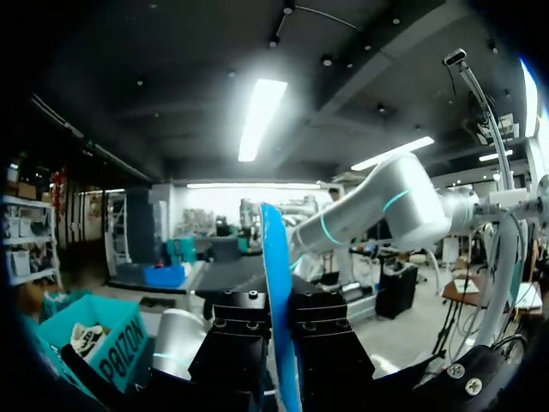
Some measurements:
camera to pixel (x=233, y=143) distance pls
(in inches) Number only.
141
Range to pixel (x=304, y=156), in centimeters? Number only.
442
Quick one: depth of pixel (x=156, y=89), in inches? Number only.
61
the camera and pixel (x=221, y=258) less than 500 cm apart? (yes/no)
yes
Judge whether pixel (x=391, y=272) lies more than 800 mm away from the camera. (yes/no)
yes
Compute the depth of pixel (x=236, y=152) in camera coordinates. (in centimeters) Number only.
401
